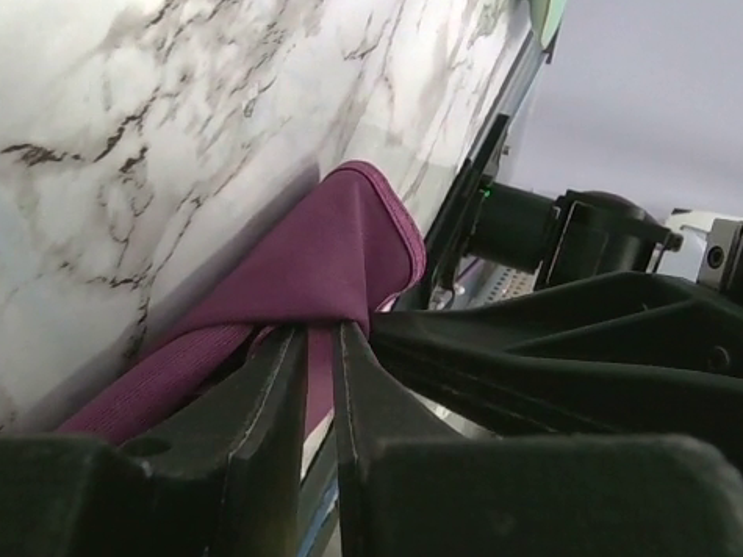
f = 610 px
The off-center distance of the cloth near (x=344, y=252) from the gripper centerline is 7mm right.
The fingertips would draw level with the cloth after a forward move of 17mm.
